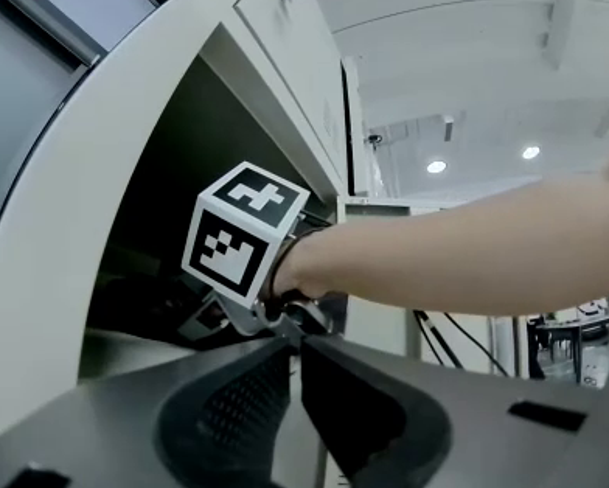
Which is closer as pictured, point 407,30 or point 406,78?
point 407,30

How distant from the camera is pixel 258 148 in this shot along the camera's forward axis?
227 mm

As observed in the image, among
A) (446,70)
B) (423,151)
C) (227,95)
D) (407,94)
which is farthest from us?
(423,151)

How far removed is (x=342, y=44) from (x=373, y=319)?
172.0 cm

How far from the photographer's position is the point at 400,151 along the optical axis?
4401mm

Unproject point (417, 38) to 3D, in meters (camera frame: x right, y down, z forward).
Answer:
(0.755, -1.323, 1.126)

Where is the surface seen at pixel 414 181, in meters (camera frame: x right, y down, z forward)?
(2.598, -1.457, 5.155)

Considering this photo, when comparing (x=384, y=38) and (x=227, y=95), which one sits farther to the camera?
(x=384, y=38)

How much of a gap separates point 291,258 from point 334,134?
229 mm

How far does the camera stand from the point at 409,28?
1.078m

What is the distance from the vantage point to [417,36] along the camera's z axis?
1118mm

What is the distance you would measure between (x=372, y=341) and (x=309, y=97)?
29.3 centimetres

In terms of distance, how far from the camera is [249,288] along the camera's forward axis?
0.538 ft

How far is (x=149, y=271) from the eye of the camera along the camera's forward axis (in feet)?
1.423

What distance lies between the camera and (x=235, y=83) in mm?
151

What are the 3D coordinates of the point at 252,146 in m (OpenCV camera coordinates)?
(-0.053, -0.100, 0.225)

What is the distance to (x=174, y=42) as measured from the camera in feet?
0.257

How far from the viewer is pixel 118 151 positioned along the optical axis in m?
0.062

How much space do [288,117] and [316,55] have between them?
198mm

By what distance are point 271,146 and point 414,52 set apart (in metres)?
1.747

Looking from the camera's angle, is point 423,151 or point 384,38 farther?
point 423,151

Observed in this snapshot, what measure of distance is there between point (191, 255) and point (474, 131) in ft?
16.657

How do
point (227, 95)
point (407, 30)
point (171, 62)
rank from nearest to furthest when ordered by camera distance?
point (171, 62)
point (227, 95)
point (407, 30)
